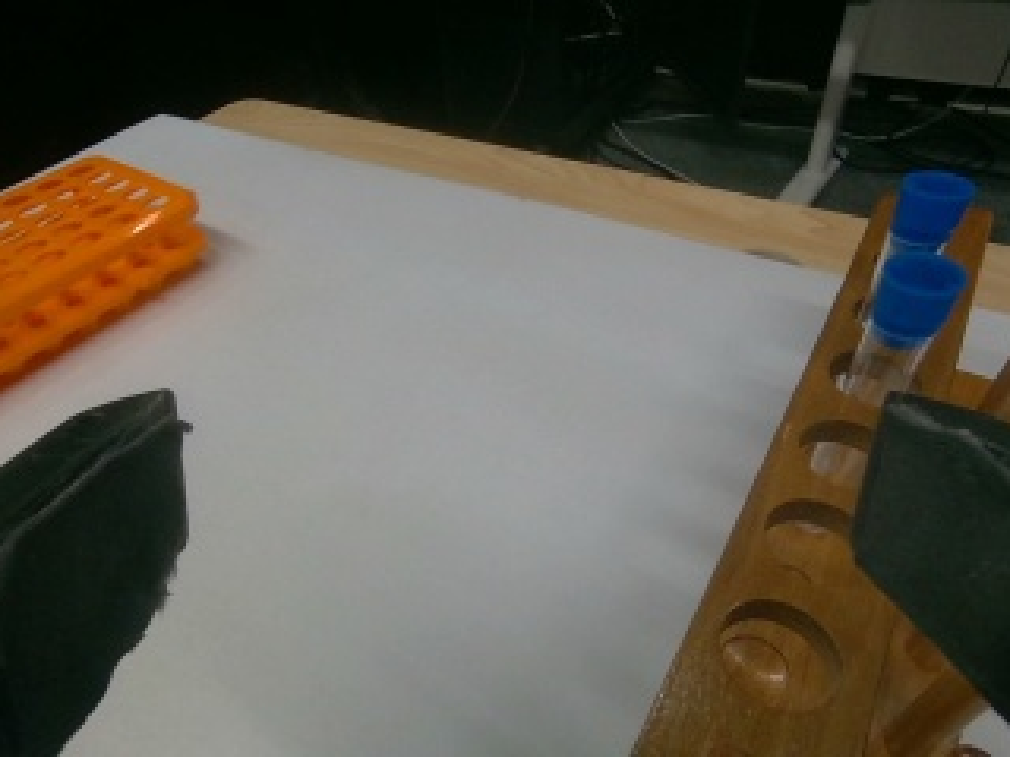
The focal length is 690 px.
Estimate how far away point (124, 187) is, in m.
0.422
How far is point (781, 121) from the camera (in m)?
1.855
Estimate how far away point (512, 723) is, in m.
0.212
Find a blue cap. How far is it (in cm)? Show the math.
Location: (923, 279)
Endpoints: (891, 341), (933, 256)
Span in the image = √((933 - 891)² + (341 - 256)²) = 95 px
Physical span ≈ 2.1 cm
Depth = focal length · physical span / span in the image = 690 · 2.1 / 95 = 15.3 cm
